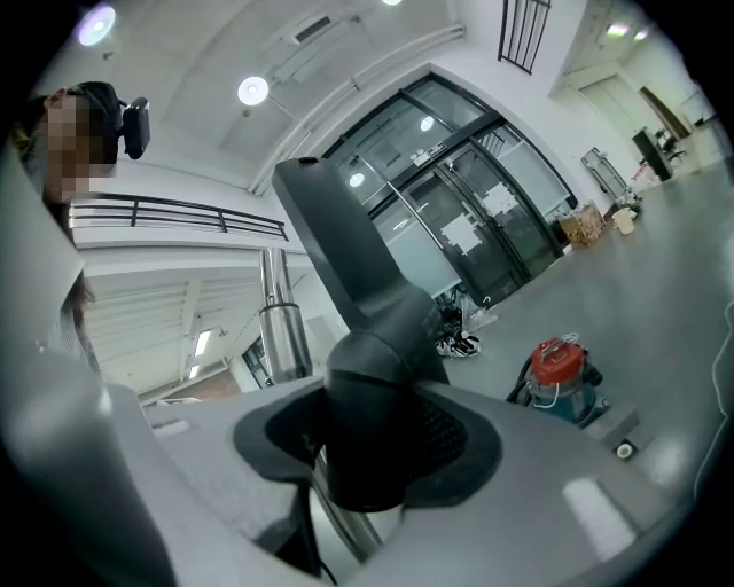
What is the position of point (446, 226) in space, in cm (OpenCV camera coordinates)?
(128.9, -108.1, 258.8)

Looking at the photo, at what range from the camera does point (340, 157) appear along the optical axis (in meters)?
3.245

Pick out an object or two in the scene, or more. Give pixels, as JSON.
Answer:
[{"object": "black floor nozzle", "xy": [343, 252]}]

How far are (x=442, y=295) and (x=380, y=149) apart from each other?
3139mm

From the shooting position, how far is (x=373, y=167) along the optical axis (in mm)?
2992

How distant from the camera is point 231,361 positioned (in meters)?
5.321

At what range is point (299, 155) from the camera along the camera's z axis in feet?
9.958

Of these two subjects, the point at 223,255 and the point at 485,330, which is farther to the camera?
the point at 485,330

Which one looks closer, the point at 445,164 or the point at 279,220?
the point at 445,164

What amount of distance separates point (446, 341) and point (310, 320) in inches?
88.77

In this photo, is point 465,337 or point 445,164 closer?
point 465,337

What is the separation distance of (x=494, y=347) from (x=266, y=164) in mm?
4924

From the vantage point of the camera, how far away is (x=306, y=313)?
3438 millimetres

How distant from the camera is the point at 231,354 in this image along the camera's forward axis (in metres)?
5.087

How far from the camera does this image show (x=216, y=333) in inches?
102.65

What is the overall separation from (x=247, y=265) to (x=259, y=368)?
461.5 centimetres

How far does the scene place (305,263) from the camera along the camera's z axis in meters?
3.030

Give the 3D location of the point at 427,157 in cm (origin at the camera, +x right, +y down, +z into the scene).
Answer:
(102.4, -233.3, 245.8)
